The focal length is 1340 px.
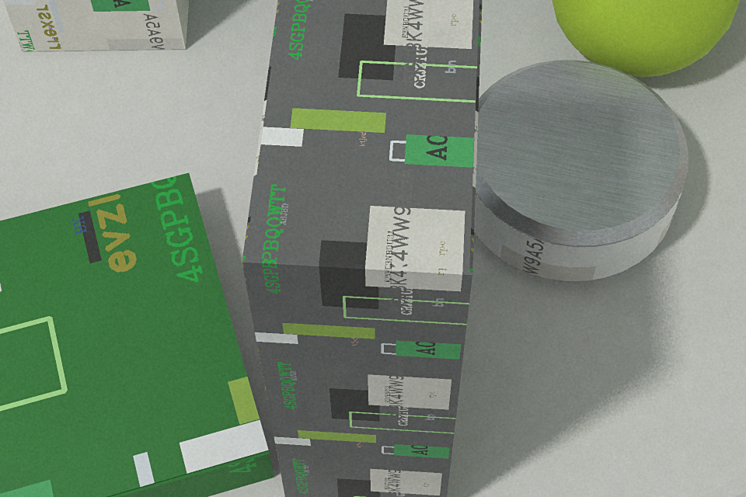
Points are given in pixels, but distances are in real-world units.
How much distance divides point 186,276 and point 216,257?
0.032m

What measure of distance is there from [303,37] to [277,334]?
3.10 inches

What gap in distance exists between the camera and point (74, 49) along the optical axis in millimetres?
566

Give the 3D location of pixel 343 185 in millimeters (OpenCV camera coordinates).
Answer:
(-7, -16, 330)

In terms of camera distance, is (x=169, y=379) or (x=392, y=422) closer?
(x=392, y=422)

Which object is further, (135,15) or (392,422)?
(135,15)

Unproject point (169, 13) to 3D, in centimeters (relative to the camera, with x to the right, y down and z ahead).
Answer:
(-8.3, -9.6, 54.7)

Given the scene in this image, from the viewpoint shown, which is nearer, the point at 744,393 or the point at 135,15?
the point at 744,393

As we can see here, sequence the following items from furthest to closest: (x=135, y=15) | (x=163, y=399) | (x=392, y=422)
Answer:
(x=135, y=15) → (x=163, y=399) → (x=392, y=422)

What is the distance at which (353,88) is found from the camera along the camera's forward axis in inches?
13.60

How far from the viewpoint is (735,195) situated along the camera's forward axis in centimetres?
52.9

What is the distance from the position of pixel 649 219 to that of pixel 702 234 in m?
0.045

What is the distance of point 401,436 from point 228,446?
0.242 feet

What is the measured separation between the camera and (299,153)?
0.335 metres

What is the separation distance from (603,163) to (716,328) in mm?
75

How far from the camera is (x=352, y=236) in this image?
323 mm

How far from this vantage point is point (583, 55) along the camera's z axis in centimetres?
54.3

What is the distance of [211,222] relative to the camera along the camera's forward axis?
1.719 ft

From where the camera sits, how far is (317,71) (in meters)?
0.348

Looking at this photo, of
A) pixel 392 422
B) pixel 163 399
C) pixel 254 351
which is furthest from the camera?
pixel 254 351

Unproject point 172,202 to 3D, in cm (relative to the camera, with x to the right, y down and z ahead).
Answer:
(-7.5, -1.7, 50.1)

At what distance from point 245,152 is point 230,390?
118mm

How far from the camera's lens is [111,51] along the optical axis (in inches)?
22.35
